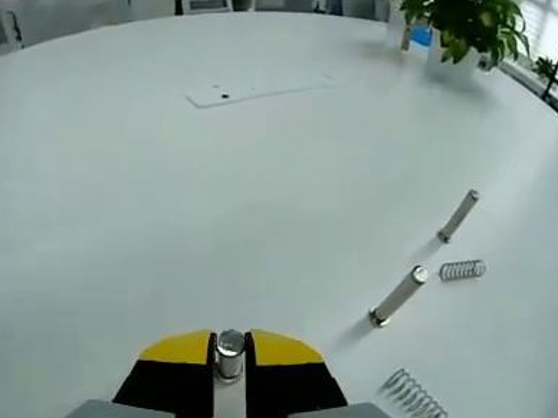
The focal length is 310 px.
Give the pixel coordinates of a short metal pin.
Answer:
[229,356]

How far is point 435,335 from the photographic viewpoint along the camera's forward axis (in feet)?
0.64

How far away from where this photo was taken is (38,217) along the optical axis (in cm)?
20.2

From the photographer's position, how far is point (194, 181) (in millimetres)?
266

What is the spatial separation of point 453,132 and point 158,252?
482 mm

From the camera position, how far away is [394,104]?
18.71 inches

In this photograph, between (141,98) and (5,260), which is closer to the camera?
(5,260)

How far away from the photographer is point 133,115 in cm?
33.0

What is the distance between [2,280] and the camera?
0.508 ft

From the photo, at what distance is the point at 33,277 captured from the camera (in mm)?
166

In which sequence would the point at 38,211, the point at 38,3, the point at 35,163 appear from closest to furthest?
the point at 38,211
the point at 35,163
the point at 38,3

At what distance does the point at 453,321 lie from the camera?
206 mm

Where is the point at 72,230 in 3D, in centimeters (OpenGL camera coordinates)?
(-16.4, -2.0, -20.3)

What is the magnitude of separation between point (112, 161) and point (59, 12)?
0.92m

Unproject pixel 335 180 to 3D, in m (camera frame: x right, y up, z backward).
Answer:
(0.057, 0.028, -0.300)

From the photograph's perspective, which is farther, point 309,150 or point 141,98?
point 141,98

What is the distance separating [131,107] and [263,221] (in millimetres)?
246

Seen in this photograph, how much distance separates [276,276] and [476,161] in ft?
1.24
